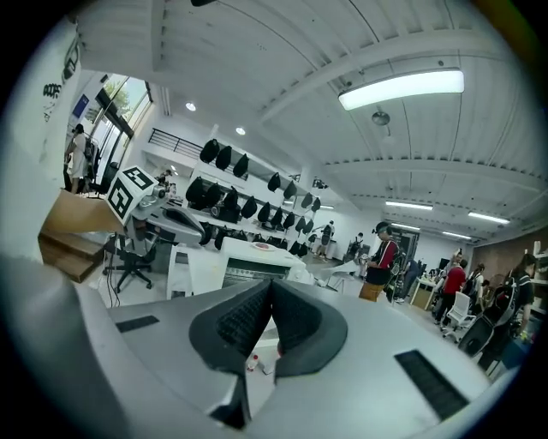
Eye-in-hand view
the point at (378,144) or the point at (276,140) nearer to camera
A) the point at (378,144) B) the point at (276,140)
Answer: A
Find the real distance, not the image one, between the point at (294,242) and the point at (378,144).
A) 2.2 m B) 1.5 m C) 1.0 m
Answer: A
Between the point at (347,148) and the point at (356,174), which is further from where the shot was taken?
A) the point at (347,148) B) the point at (356,174)
Answer: B
depth of the point at (294,237)
A) 0.5 m B) 2.1 m C) 1.0 m D) 0.2 m
Answer: B
